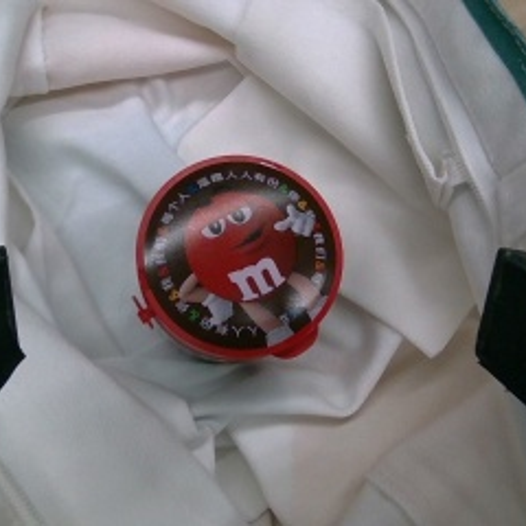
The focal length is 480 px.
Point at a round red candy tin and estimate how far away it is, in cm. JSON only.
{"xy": [239, 242], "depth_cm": 14.5}
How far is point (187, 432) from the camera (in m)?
0.156
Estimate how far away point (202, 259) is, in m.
0.144
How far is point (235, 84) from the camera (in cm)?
24.4
